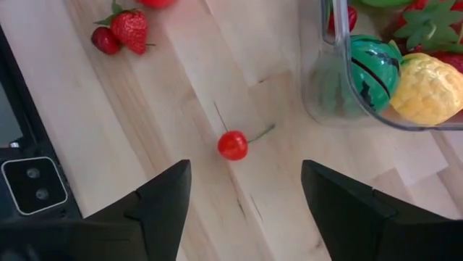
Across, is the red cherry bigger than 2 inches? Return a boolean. False
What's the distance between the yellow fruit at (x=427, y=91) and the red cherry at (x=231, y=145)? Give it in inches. 5.8
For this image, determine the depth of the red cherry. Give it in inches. 7.7
